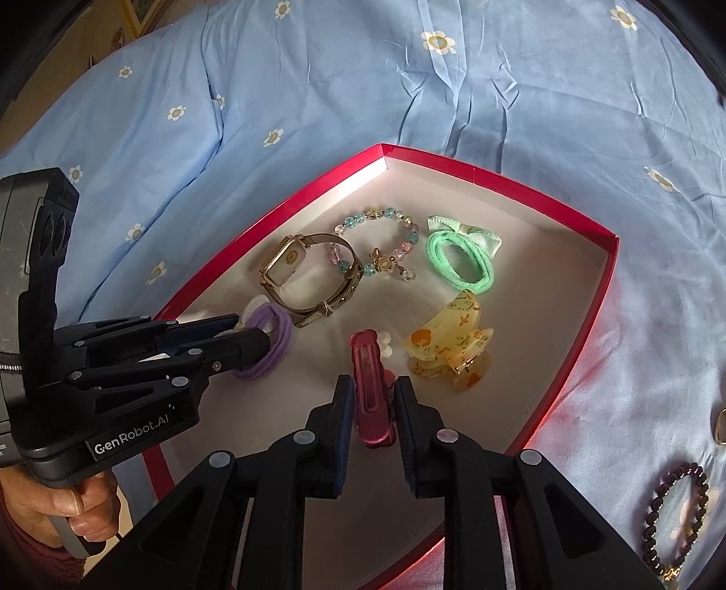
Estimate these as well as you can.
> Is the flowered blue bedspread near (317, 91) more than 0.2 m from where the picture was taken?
yes
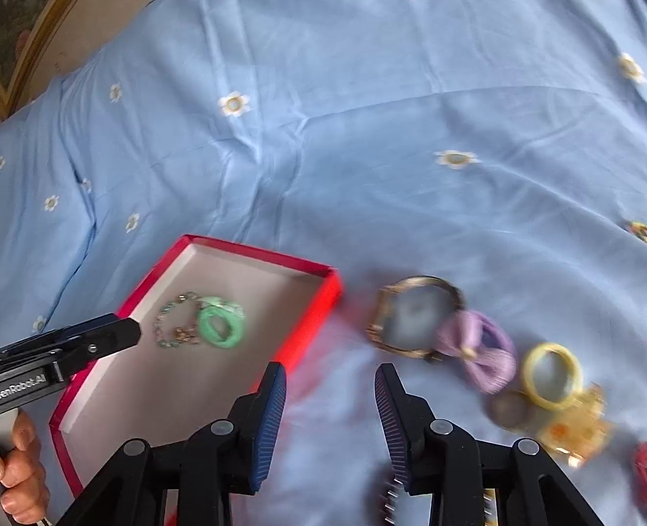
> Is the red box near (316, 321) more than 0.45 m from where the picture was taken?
no
